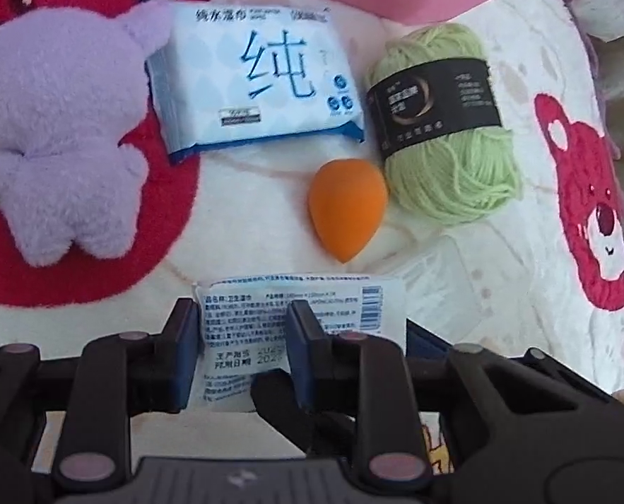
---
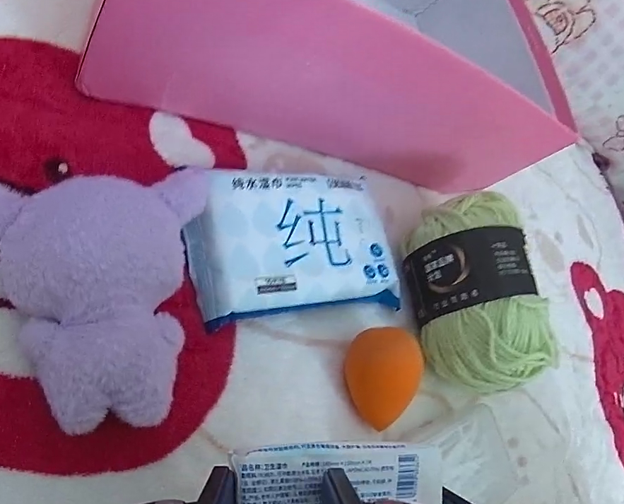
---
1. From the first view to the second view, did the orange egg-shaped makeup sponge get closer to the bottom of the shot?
Yes.
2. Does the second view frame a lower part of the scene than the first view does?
No.
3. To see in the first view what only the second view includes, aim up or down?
Up.
